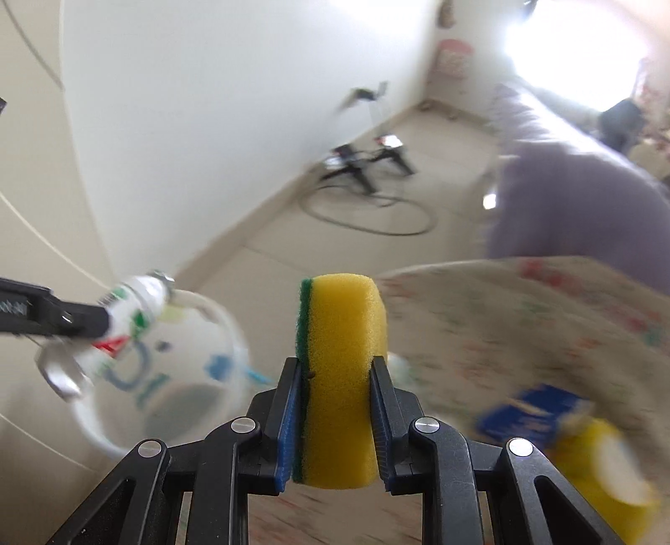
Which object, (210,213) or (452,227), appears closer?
(210,213)

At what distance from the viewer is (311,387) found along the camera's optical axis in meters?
0.095

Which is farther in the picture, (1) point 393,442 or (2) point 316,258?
(2) point 316,258

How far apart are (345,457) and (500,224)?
29.2 cm

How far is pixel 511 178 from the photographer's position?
0.251 metres

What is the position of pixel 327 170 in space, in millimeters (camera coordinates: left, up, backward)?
(55, 458, -1060)

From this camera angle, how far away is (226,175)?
0.597 meters

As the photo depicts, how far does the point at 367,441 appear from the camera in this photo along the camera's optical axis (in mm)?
90

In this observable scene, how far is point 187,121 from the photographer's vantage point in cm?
41.5

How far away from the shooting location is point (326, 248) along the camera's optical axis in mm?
873

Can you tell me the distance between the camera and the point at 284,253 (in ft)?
2.743

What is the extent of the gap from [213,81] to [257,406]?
24.43 inches

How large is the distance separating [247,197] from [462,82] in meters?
2.670

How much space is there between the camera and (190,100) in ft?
1.282

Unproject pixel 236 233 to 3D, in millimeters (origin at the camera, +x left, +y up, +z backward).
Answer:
(301, 135, -727)

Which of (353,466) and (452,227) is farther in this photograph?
(452,227)

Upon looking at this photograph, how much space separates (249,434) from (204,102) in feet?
2.006

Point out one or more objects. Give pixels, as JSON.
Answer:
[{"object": "flowered cloth", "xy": [523, 314]}, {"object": "blue carton", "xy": [532, 415]}, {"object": "yellow paper bowl", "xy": [607, 478]}]
